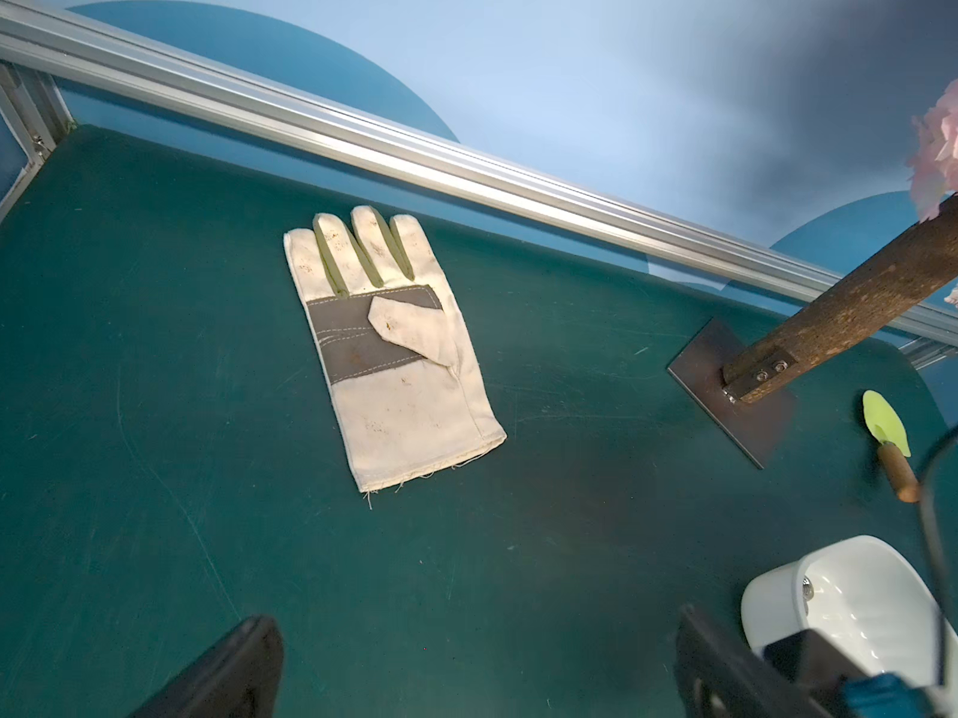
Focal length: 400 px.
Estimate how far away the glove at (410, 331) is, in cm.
34.6
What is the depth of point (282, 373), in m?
0.306
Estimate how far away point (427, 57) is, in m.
0.334
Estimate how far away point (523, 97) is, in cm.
35.7
